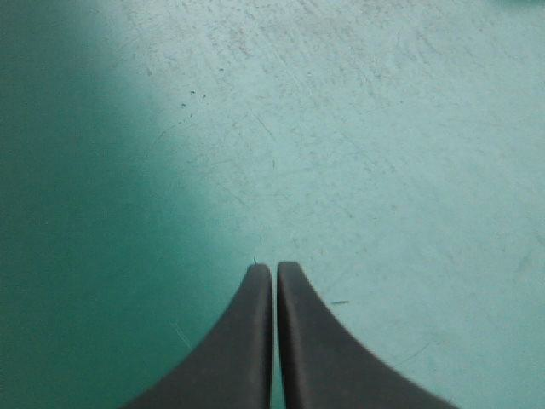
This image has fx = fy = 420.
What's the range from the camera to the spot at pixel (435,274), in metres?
0.226 m, roughly.
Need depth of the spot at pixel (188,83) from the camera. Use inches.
About 12.8 in.
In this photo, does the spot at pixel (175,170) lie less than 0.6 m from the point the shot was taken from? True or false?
True.
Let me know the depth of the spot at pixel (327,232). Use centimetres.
Depth: 24.7 cm.
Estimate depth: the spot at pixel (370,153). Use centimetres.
Depth: 27.1 cm.
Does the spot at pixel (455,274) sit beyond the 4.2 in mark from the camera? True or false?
True.
